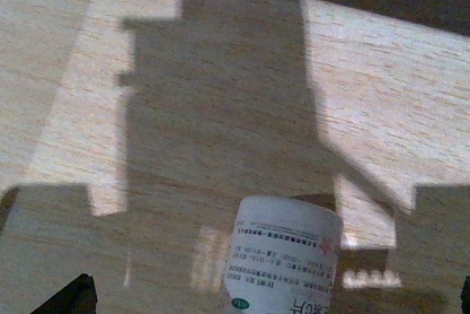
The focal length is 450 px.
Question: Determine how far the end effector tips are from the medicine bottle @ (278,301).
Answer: 1.2 centimetres.

